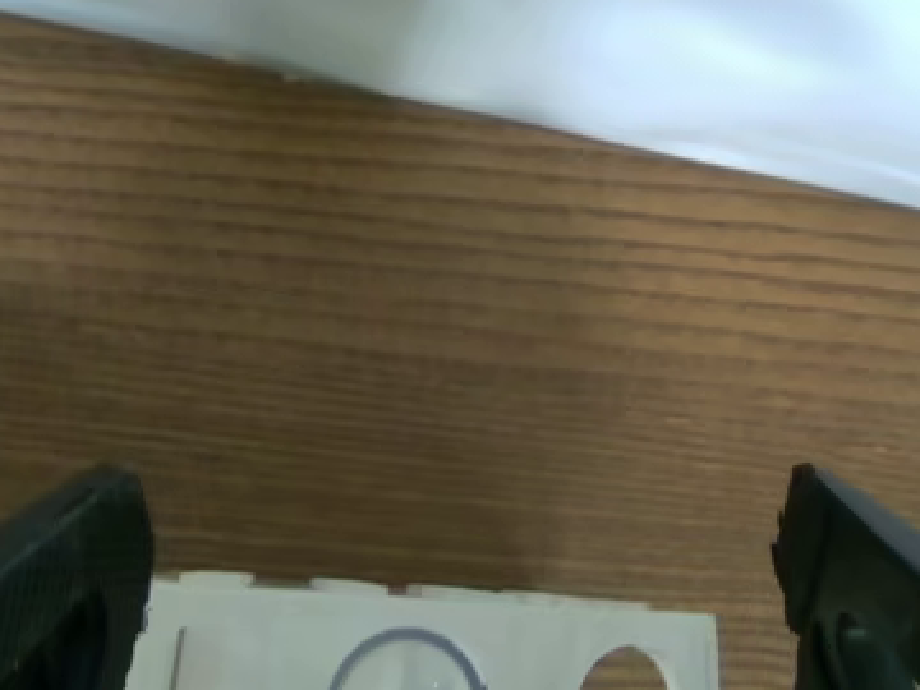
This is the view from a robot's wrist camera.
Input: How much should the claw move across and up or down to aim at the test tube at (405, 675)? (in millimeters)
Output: 9 mm left, 37 mm down
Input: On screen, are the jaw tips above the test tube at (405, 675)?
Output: yes
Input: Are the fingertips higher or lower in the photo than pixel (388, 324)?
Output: lower
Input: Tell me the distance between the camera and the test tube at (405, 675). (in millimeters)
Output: 122 mm
